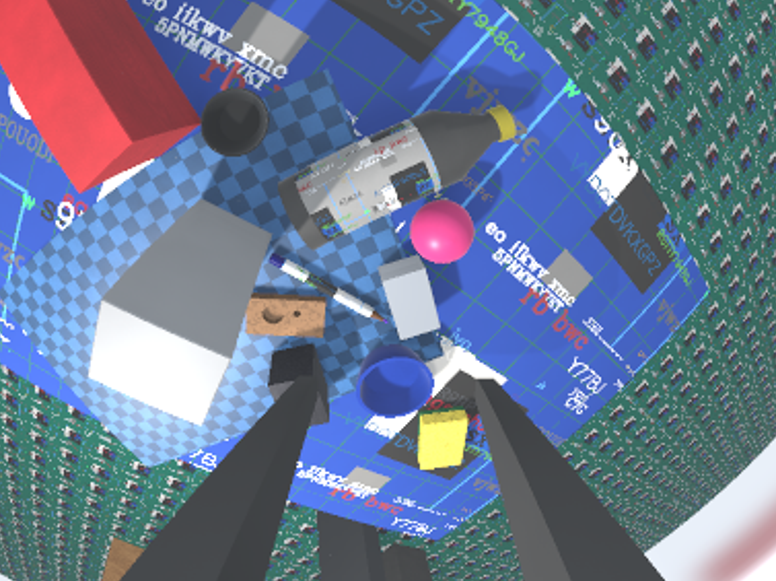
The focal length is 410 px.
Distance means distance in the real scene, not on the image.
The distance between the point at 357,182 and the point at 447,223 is 8.4 centimeters.
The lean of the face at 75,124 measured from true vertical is 90°.
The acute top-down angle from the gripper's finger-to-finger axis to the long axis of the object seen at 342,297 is 36°.
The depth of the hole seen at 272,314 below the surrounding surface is 0.8 centimeters.
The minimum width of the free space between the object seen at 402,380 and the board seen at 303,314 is 5.2 centimeters.
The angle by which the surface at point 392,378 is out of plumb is 90°.
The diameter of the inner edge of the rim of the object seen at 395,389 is 7.6 centimeters.
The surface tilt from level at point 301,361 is 90°.
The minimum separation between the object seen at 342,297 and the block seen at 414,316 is 0.7 centimeters.
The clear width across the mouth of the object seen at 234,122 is 5.4 centimeters.
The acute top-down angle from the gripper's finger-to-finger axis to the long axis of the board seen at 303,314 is 9°.
